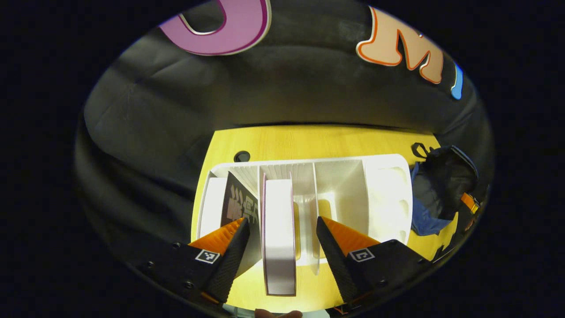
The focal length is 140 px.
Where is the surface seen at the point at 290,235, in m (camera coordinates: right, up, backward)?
(0.007, -0.075, -0.111)

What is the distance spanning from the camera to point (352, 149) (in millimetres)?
420

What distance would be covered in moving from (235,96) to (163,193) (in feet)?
1.741

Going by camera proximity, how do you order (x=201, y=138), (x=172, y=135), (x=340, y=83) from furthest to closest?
1. (x=201, y=138)
2. (x=172, y=135)
3. (x=340, y=83)

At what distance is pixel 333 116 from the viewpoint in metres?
0.403

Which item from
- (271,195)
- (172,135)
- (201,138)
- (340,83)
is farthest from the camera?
(201,138)

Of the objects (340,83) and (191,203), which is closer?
(340,83)

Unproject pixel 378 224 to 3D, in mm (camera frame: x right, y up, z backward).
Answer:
(149, -112, -161)

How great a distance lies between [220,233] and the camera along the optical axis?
10.4 centimetres

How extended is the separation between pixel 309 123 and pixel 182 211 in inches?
28.17

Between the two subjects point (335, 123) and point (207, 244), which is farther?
point (335, 123)

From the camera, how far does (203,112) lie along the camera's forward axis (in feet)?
1.205

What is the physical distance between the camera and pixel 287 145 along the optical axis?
0.451 meters

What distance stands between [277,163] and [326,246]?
0.146m

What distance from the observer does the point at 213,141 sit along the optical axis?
483 millimetres

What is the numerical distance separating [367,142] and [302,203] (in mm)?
330

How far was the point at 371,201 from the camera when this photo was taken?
0.176 meters

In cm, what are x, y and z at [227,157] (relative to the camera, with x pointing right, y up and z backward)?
(-18.2, 1.3, -44.1)

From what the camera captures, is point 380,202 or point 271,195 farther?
point 380,202

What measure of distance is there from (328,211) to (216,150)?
420 millimetres

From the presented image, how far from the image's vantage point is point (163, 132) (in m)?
0.346

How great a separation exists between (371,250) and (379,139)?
0.500m

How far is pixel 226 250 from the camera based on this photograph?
8.0 cm
